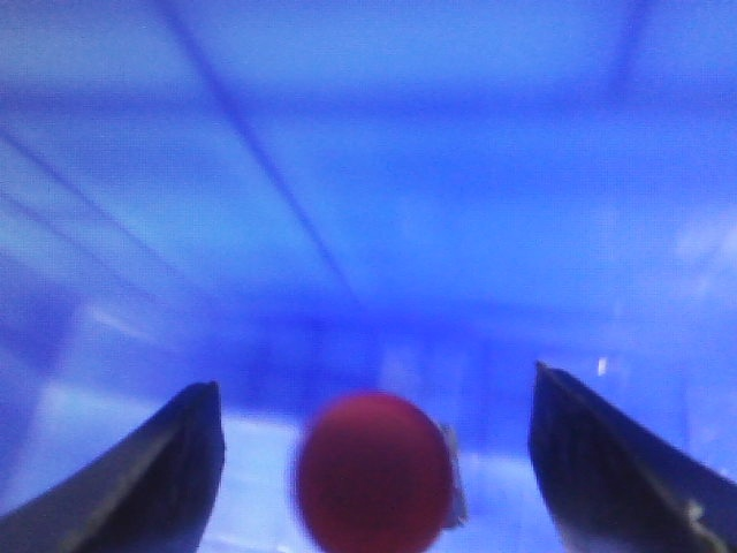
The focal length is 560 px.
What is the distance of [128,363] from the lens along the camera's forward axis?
0.251 metres

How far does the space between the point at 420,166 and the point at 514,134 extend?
2.4 cm

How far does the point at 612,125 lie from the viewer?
118 millimetres

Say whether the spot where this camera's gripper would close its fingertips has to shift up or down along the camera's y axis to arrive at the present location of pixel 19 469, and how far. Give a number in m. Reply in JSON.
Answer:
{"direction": "down", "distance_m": 0.047}

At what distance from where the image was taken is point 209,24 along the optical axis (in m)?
0.108

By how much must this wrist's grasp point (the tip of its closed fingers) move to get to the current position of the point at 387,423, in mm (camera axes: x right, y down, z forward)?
(3, 6, 19)

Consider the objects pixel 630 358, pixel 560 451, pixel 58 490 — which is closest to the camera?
pixel 58 490

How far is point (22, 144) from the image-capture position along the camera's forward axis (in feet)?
0.506

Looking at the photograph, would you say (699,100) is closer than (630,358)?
Yes

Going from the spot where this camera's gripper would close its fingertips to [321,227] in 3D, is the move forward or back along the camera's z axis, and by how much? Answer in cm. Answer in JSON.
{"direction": "forward", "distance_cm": 5.3}

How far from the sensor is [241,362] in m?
0.247

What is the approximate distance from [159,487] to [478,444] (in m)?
0.145

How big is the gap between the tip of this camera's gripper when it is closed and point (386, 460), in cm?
2.0

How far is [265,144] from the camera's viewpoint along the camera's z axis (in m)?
0.139

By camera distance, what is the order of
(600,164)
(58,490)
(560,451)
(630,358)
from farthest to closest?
(630,358), (600,164), (560,451), (58,490)

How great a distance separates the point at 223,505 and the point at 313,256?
11.3cm

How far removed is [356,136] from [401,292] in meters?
0.085

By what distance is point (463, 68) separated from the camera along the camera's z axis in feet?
0.358

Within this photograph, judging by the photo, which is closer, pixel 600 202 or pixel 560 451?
pixel 560 451

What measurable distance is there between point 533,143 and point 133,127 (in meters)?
0.096

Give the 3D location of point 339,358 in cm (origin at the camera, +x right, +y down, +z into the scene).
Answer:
(-1.5, 4.0, 23.8)

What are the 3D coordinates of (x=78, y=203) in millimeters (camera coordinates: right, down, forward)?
(-93, -19, 179)

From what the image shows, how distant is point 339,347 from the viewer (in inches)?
9.45

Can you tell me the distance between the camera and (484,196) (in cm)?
14.6

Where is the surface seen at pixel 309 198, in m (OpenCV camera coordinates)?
(-0.018, -0.018, 0.158)

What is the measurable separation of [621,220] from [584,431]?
0.243 ft
